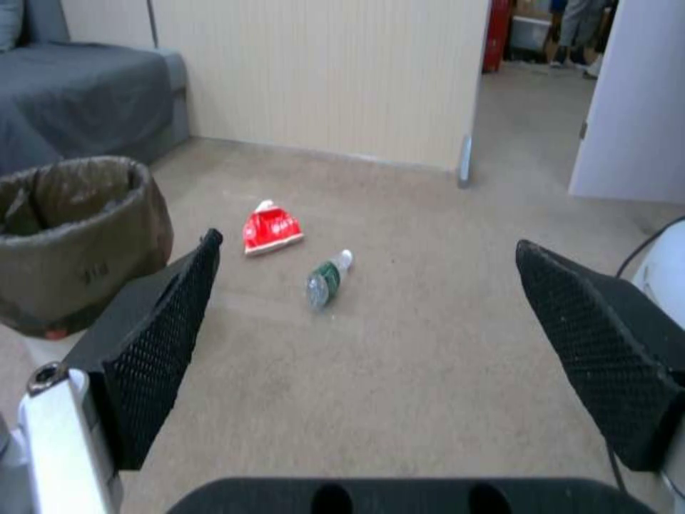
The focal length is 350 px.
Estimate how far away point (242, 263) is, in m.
0.904
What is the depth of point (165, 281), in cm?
9.6
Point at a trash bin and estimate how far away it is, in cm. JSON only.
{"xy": [86, 223], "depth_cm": 47.5}
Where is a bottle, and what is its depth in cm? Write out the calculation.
Position in the image: (325, 280)
Endpoints: (319, 267), (338, 286)
Span in the image = sqrt((338 - 319)^2 + (286 - 267)^2) = 27 px
True span: about 5.7 cm
Distance = focal length * true span / span in the image = 350 * 5.7 / 27 = 73.9 cm
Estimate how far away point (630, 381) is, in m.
0.077
